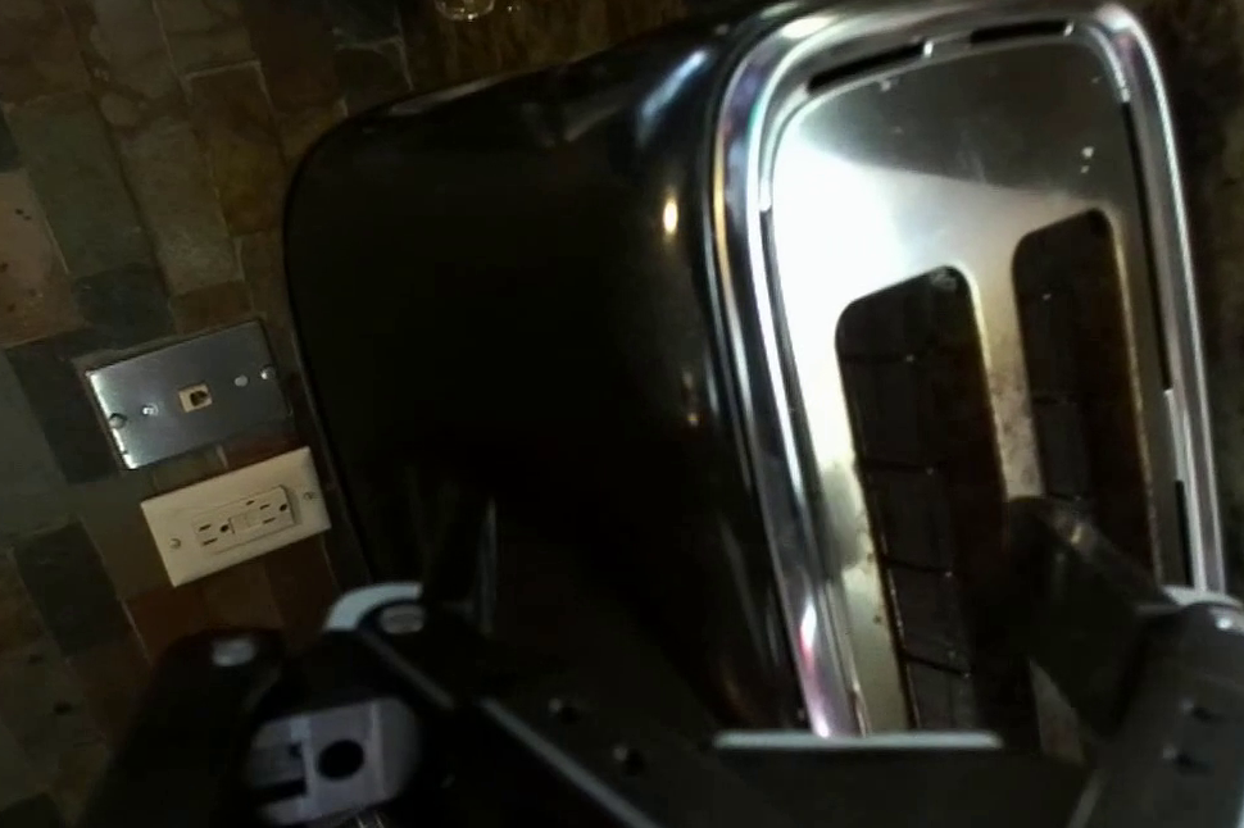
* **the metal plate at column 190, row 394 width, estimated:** 2.9 inches
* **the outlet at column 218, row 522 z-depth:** 26.8 inches
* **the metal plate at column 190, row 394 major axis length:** 4.5 inches
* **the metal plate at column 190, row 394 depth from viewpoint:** 25.1 inches
